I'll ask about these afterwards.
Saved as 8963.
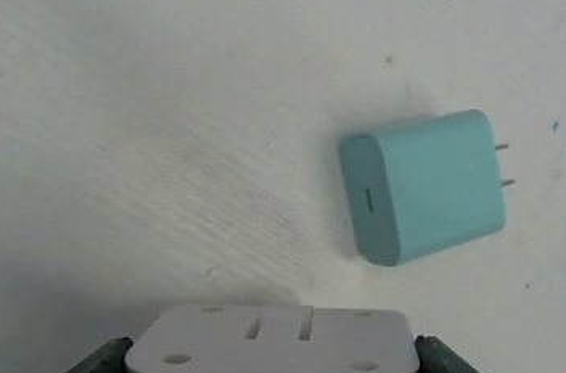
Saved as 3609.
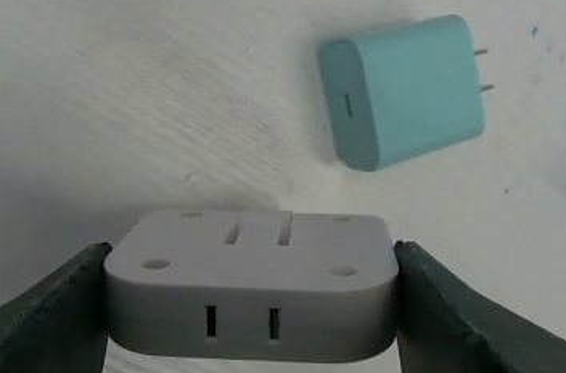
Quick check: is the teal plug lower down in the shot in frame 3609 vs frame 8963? No.
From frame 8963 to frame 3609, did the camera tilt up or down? Down.
